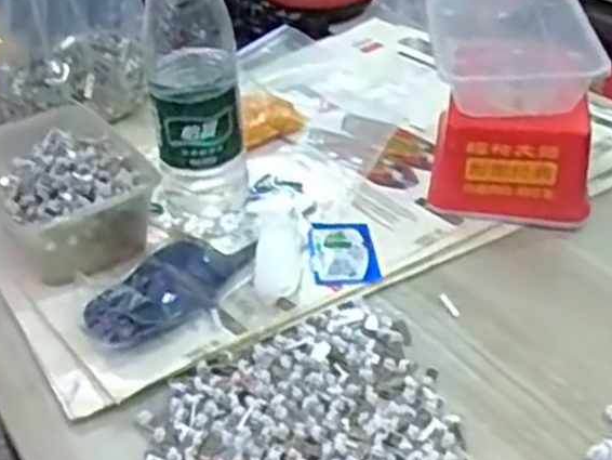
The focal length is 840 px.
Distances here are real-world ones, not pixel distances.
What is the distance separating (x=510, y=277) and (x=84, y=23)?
1.324 ft

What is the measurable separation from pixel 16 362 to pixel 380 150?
35.3cm

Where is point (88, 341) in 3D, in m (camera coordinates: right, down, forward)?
(-0.139, 0.071, 0.522)

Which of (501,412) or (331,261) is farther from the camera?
(331,261)

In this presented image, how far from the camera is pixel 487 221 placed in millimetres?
637

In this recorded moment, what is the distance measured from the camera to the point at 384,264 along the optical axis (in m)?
0.601

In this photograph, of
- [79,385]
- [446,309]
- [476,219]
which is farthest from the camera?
[476,219]

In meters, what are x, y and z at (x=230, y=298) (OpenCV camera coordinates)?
(-0.051, 0.046, 0.568)

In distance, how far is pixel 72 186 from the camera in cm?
57.5

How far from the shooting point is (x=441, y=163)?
25.52 inches

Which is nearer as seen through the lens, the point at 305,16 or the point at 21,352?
the point at 21,352

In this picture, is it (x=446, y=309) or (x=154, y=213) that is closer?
(x=446, y=309)

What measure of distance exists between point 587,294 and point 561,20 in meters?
0.225

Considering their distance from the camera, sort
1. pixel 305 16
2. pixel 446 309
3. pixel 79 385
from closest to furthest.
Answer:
1. pixel 79 385
2. pixel 446 309
3. pixel 305 16

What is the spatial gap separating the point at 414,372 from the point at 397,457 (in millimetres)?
68

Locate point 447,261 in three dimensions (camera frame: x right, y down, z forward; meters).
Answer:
(0.099, 0.022, 0.611)

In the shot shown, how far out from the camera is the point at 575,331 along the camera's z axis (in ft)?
1.844

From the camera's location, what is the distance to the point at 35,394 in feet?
1.636

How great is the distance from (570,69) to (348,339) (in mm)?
253

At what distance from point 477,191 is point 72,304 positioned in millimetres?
301

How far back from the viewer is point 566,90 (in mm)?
619

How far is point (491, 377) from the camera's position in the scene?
0.525 metres

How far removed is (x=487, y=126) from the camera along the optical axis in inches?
24.33
